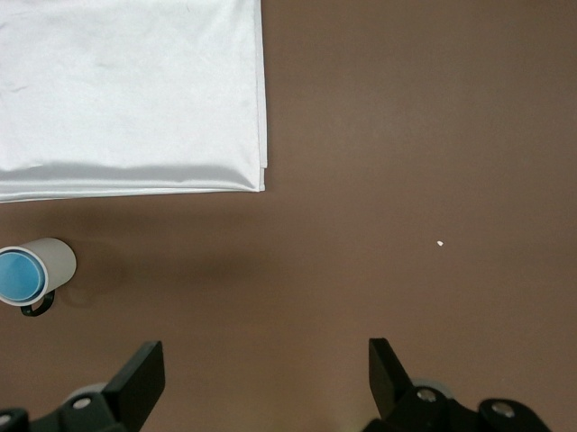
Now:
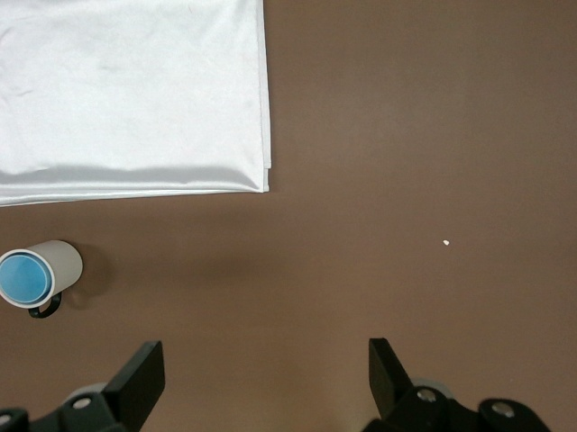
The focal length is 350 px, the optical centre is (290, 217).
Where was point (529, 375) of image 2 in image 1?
[521, 375]
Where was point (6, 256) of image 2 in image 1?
[0, 253]
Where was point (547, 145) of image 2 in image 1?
[540, 148]
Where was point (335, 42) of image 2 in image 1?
[332, 43]
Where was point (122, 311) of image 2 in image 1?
[116, 310]
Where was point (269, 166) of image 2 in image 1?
[265, 165]
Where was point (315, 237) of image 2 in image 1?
[310, 236]
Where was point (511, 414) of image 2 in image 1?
on the gripper
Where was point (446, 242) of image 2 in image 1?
[440, 243]
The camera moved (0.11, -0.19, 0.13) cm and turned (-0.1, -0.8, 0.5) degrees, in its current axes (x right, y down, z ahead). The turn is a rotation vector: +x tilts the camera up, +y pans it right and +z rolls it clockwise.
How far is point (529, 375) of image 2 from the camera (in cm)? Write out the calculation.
Match in image 1: (521, 375)
Lens distortion: small
Corrected for the turn = (521, 375) rotated by (0.1, 0.8, -0.5) degrees = (529, 374)
Parallax in y = 374 - 375 = -1 px, too small to triangulate
Depth by eye ~ 62.4 cm
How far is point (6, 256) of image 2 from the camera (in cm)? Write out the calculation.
Match in image 1: (0, 253)
Lens distortion: small
Corrected for the turn = (0, 253) rotated by (0.1, 0.8, -0.5) degrees = (9, 254)
Parallax in x = 9 - 6 = 3 px, too small to triangulate
Depth by eye ~ 50.2 cm
